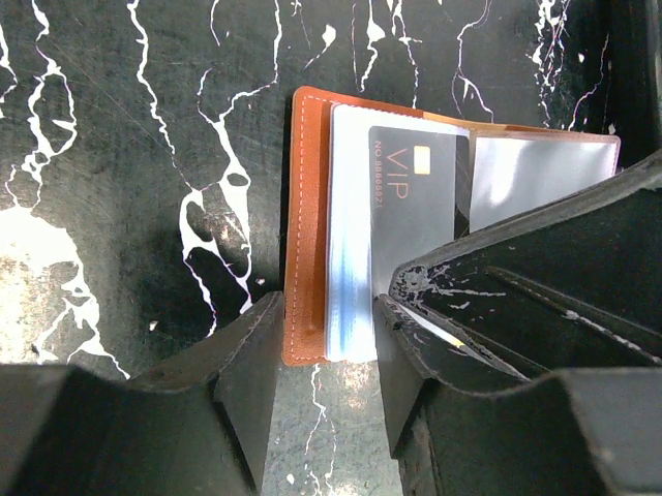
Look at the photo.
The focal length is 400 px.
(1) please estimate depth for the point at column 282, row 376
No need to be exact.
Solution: It's 16 centimeters away.
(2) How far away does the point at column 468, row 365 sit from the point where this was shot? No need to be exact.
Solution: 8 centimeters, roughly.
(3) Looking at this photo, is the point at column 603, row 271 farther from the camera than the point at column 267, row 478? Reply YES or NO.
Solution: NO.
